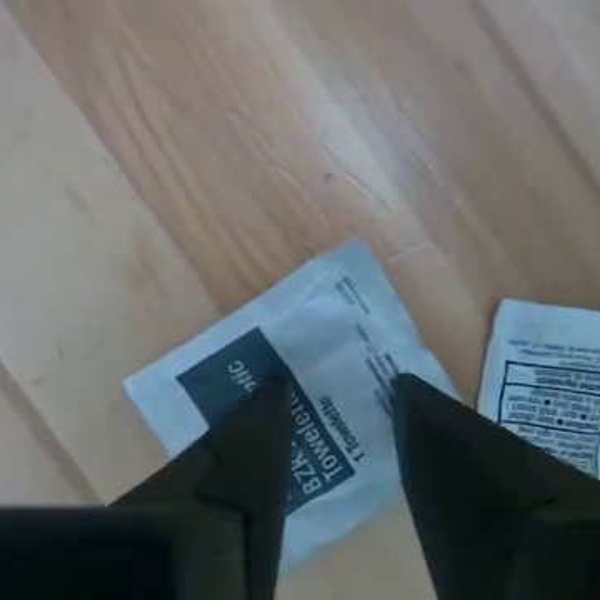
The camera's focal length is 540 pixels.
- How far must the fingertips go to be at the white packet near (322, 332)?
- Estimated at 1.5 centimetres.
